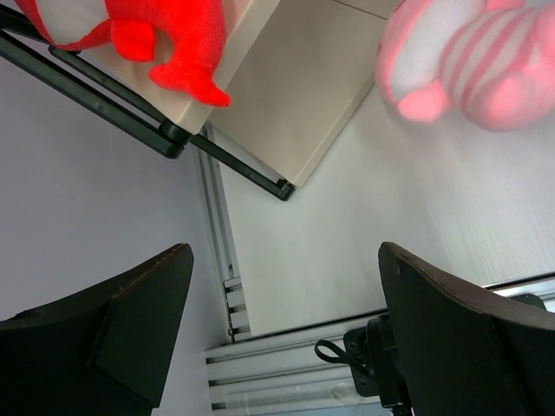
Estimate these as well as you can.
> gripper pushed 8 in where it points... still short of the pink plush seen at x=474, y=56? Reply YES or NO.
NO
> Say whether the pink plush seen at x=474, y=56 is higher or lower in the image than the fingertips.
higher
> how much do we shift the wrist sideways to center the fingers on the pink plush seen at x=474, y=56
135 mm right
